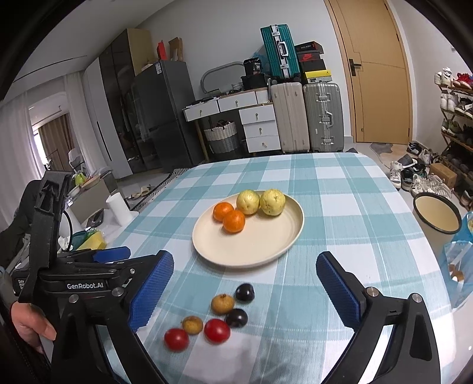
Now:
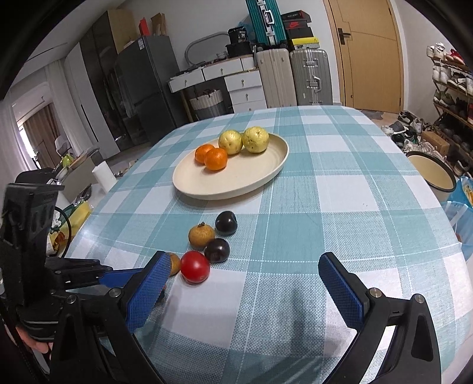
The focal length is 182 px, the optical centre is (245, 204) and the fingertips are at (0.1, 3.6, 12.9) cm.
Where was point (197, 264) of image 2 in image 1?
[219, 330]
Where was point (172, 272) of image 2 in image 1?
[195, 331]
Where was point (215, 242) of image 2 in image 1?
[235, 312]
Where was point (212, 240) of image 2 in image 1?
[233, 310]
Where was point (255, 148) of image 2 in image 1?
[272, 212]
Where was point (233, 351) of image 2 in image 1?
out of view
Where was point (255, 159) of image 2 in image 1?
[271, 223]
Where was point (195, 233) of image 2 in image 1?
[217, 303]
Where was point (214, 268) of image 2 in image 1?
[233, 332]
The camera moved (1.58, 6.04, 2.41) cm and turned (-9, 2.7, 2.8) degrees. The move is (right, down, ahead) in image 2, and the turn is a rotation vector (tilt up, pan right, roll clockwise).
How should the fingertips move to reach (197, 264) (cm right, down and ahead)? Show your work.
Match in image 1: (219, 330)
Lens distortion: too large to triangulate
Estimated depth: about 16.4 cm
Right of the camera: about -4.6 cm
Down from the camera: about 5.8 cm
From the fingertips = (right, down, depth) - fingertips = (-4.6, 5.8, 16.4) - (0.1, 3.6, 12.9) = (-4.7, 2.2, 3.5) cm
Between the fingers? no
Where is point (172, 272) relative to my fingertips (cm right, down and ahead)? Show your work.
Match in image 1: (195, 331)
Lens distortion: significant, but it mostly cancels in the depth
Without the rotation = (195, 331) rotated by (9, -2.7, -2.8) degrees = (196, 296)
Disparity in x = 196 - 172 = 24 px
Pixels from centre = 196 - 245 = -49 px
Depth = (focal length * move right - pixels from centre * move ahead) / disparity = (182 * 1.58 - (-49) * 2.41) / 24 = (287.56 - (-118.09)) / 24 = 405.65 / 24 = 16.9 cm
Right of the camera: about -7.5 cm
Down from the camera: about 7.0 cm
From the fingertips = (right, down, depth) - fingertips = (-7.5, 7.0, 16.9) - (0.1, 3.6, 12.9) = (-7.6, 3.4, 4.0) cm
Between the fingers? no
